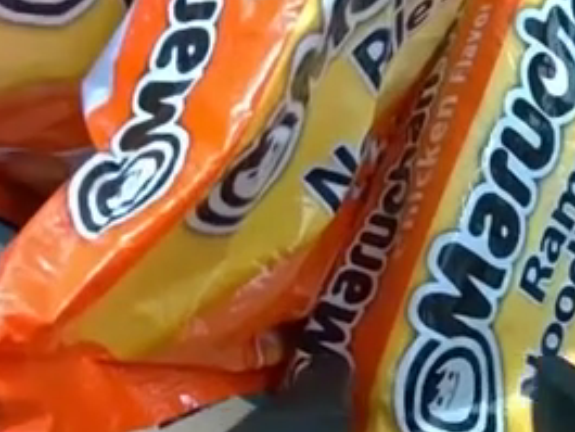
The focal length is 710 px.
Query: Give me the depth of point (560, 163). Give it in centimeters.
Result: 11.5cm
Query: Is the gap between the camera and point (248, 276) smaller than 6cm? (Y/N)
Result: N
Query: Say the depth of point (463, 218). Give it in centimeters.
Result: 10.4cm
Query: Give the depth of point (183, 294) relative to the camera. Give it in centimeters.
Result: 8.9cm
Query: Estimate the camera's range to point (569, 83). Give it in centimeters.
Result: 11.7cm
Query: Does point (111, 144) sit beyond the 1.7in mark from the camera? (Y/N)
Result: Y
